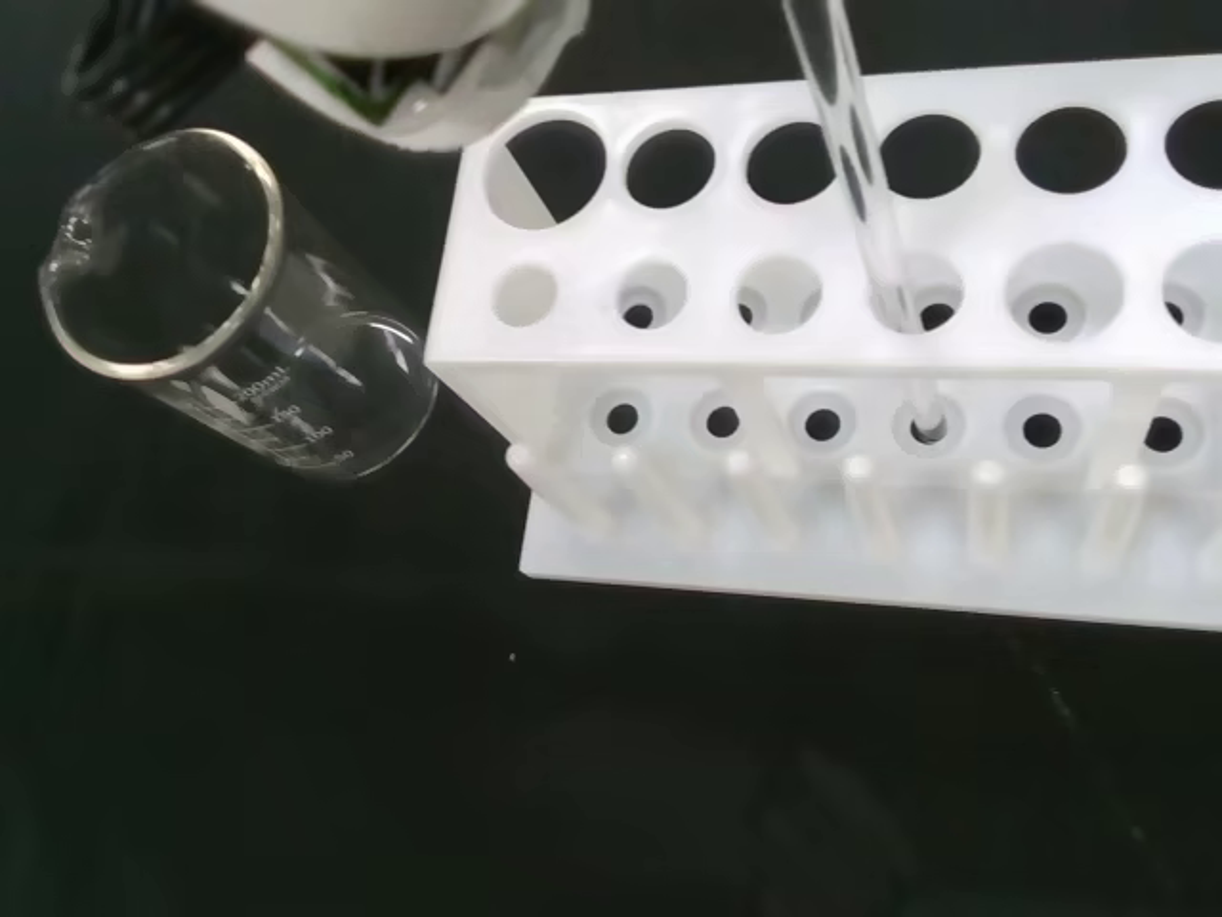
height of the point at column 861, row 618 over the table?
0.000 m
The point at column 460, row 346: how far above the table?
0.088 m
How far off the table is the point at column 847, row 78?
0.161 m
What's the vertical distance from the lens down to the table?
0.312 m
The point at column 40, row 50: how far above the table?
0.000 m
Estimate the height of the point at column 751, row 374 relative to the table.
0.083 m
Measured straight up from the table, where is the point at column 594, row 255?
0.089 m
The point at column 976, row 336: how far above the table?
0.089 m
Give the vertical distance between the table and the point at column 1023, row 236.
0.089 m
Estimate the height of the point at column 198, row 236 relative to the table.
0.072 m
